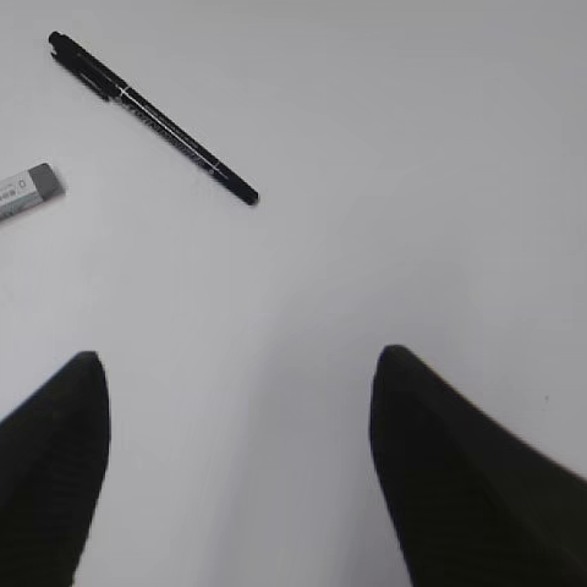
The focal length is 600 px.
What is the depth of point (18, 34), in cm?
32.3
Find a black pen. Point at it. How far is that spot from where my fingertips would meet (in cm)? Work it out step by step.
Where the fingertips would meet: pixel (244, 396), depth ≈ 12.1 cm
Black pen: pixel (92, 72), depth ≈ 31.6 cm
Forward = object depth - fingertip depth = 31.6 - 12.1 = 19.5 cm
Right of the fingertips ≈ -8.2 cm
Down from the fingertips ≈ -12.9 cm
Total distance = √(forward² + right² + down²) = √(19.5² + (-8.2)² + (-12.9)²) = 24.8 cm
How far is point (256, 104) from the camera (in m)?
0.33
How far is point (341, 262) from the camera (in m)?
0.32
